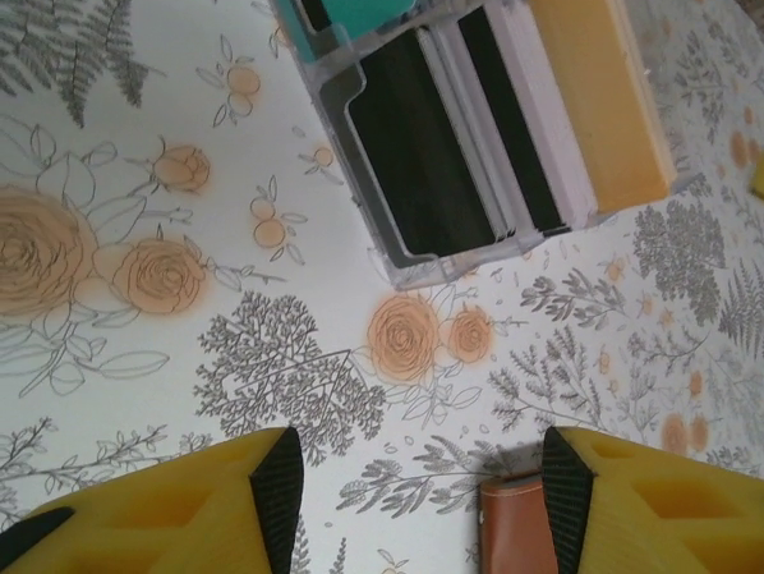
For the jaws to reach the card holder at column 511, row 528, they need to travel 1.8 inches right, 5.8 inches down and 3.6 inches forward.
